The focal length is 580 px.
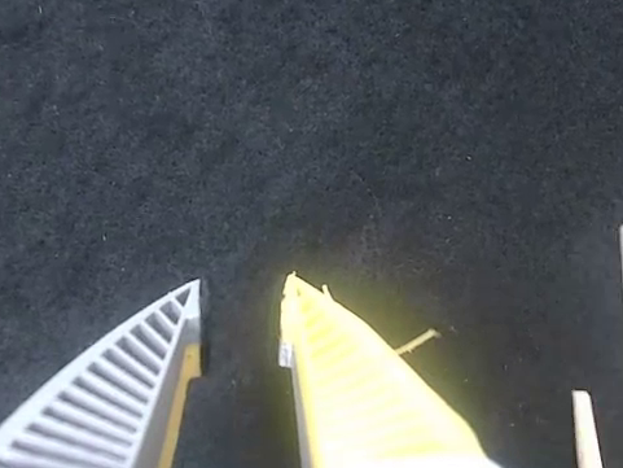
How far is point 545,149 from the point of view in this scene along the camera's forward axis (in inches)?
7.92

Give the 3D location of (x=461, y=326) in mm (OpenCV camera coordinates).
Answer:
(46, 28, 182)

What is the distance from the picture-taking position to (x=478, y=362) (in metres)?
0.18

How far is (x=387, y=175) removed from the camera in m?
0.19

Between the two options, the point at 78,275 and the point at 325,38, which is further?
the point at 325,38

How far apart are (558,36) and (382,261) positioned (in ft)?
0.35

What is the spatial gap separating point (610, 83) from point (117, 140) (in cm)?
17.0

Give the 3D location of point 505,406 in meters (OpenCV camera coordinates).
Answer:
(0.057, 0.051, 0.179)

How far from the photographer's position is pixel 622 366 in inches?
7.37

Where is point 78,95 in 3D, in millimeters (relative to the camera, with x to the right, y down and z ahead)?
(-73, -43, 179)

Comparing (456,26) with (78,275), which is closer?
(78,275)

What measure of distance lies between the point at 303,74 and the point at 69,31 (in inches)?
3.02

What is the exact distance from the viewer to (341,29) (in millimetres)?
200

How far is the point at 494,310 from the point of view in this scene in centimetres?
18.5

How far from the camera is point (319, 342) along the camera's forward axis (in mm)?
116

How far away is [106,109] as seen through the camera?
17.9 cm

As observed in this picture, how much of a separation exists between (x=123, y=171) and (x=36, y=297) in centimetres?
4.4

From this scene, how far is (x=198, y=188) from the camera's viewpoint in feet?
0.58

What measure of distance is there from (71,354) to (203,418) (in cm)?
4.1

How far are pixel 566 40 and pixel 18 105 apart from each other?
0.613 feet

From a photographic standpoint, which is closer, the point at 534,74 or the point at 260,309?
the point at 260,309
